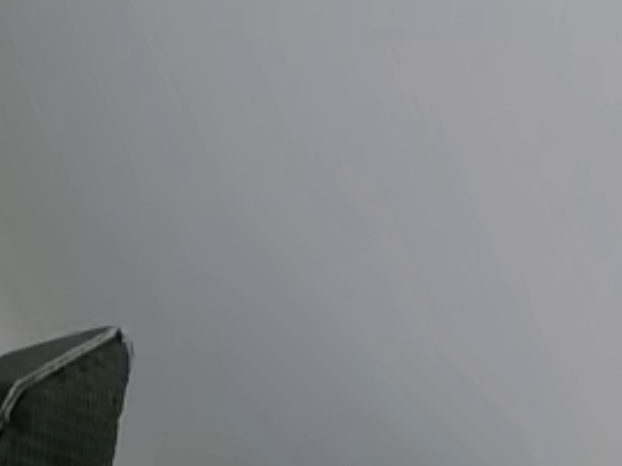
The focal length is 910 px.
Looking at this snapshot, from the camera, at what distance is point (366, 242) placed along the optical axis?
34.88 inches

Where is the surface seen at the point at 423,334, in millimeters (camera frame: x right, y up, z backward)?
(110, -99, -875)

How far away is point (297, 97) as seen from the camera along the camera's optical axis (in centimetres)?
88.4

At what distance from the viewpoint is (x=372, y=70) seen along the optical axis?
80.7cm

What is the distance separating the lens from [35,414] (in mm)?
76

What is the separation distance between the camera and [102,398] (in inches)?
3.70

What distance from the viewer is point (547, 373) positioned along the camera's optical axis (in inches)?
30.83

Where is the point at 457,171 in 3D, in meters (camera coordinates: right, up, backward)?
(0.127, 0.052, -0.780)

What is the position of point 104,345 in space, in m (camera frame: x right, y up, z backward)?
(-0.022, -0.012, -0.096)

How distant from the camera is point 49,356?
0.08 metres

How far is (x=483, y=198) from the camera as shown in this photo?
0.77 m

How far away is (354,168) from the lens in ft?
2.83
